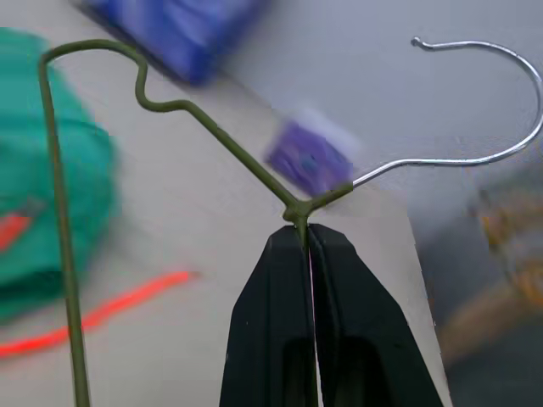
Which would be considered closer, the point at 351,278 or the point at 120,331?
the point at 351,278

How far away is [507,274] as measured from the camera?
0.296 meters

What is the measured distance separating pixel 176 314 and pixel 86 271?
6.4 cm

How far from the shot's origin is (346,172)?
1.572 feet

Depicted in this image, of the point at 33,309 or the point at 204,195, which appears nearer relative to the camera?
the point at 33,309

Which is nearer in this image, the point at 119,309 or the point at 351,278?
the point at 351,278

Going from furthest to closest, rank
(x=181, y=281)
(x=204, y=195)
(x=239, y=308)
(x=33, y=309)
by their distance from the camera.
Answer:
(x=204, y=195) → (x=181, y=281) → (x=33, y=309) → (x=239, y=308)

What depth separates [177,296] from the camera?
9.43 inches

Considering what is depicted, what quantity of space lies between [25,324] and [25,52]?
29.2 centimetres

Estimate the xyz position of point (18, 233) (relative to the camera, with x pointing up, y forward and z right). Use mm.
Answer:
(-17, 190, -143)

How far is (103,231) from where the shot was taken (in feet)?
0.791

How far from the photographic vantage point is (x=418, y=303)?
1.489ft

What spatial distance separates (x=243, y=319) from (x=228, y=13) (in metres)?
0.498

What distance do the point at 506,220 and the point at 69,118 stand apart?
16.79 inches

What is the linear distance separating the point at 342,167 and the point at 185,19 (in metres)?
0.303

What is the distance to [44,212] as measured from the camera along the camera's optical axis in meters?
0.207

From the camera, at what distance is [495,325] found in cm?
40.8

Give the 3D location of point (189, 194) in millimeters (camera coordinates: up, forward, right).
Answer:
(9, 335, -78)

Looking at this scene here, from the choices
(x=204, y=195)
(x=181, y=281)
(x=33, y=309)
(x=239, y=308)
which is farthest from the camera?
(x=204, y=195)

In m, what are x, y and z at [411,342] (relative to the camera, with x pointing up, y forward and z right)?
(-0.026, 0.062, 0.026)

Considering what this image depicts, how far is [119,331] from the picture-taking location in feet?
0.648

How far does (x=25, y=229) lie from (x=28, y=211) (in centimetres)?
1.3

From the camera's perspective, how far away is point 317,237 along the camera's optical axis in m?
0.086
